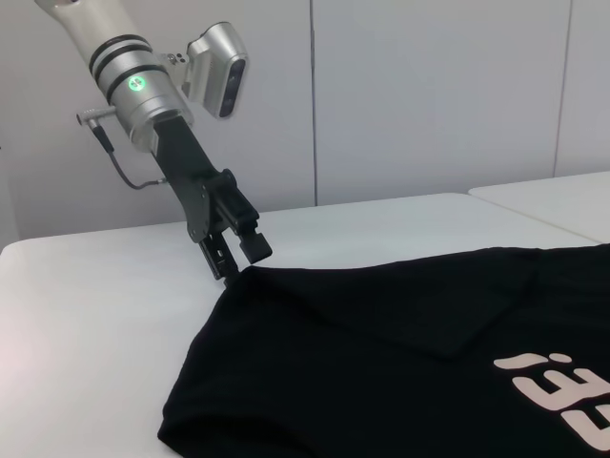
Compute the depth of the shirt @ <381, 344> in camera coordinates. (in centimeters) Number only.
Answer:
40.0
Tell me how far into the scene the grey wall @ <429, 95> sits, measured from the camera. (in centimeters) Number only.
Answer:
84.5
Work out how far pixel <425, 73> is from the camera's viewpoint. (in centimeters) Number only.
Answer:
83.3
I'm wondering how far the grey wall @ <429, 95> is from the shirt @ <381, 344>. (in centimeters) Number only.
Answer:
53.8
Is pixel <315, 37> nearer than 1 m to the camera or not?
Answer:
Yes.
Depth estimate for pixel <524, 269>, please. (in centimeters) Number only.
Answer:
52.6
